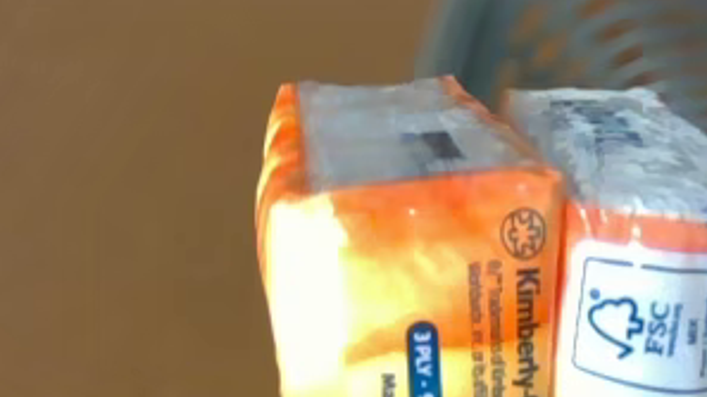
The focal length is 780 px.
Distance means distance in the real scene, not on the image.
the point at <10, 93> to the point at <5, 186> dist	0.037m
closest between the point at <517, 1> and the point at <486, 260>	the point at <486, 260>
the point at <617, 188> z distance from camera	0.062m
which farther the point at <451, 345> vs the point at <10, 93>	the point at <10, 93>
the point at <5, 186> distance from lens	0.327m
